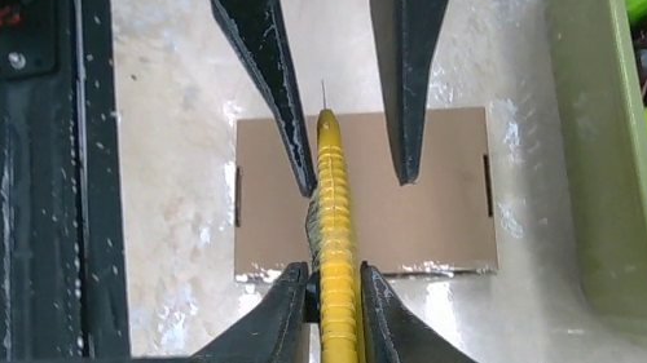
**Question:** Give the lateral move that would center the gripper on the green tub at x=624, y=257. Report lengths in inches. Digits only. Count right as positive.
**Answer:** 6.5

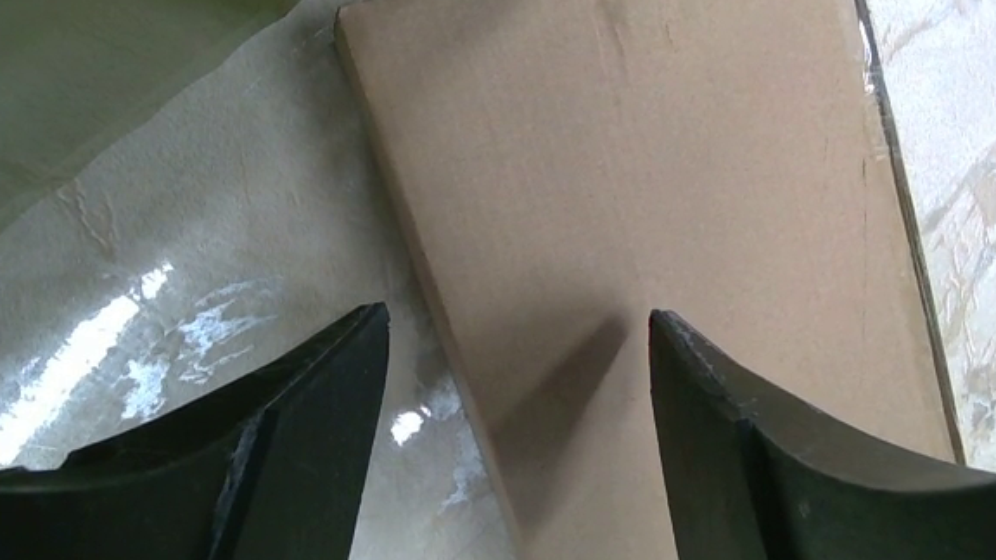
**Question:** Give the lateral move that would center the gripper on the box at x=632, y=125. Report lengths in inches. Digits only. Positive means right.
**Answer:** 1.1

